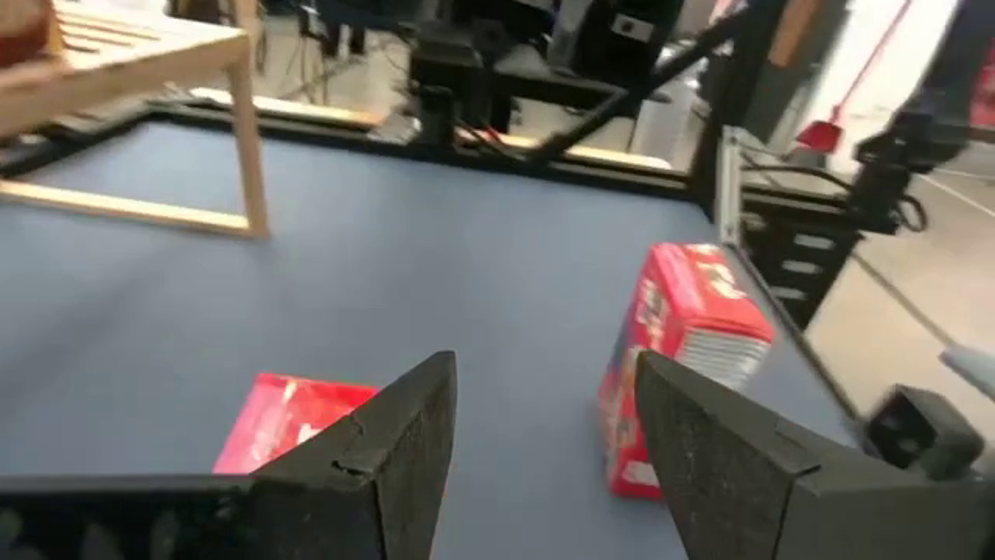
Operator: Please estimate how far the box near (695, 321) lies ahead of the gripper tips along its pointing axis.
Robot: About 10.0 centimetres along the axis.
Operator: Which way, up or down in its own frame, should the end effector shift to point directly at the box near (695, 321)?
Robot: Move the gripper down.
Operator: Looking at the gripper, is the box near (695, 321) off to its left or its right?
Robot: The box near (695, 321)? right.
